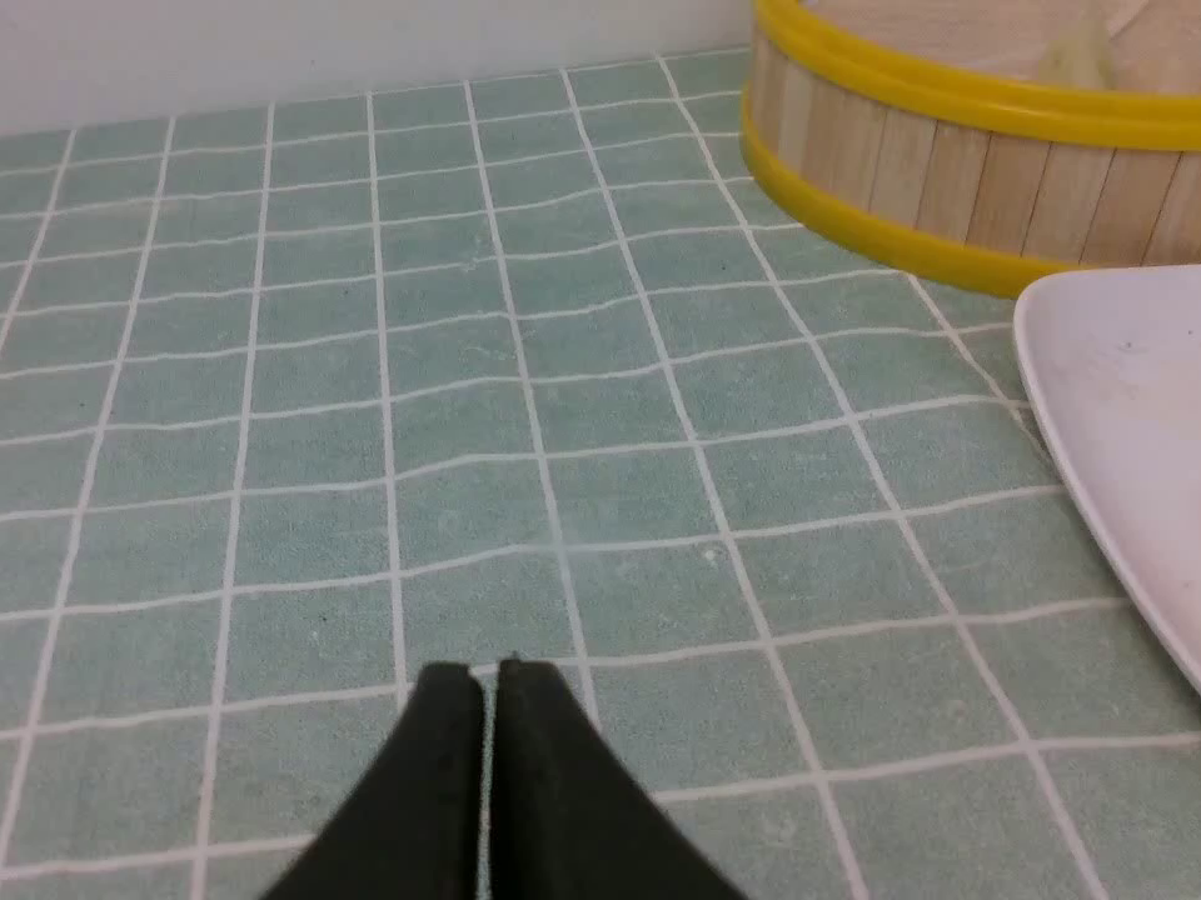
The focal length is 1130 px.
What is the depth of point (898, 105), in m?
0.371
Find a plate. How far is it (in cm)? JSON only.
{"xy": [1134, 335], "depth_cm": 34.6}
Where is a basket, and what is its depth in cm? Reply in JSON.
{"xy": [988, 179], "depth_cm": 36.6}
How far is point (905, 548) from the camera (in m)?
0.308
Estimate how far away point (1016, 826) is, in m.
0.247
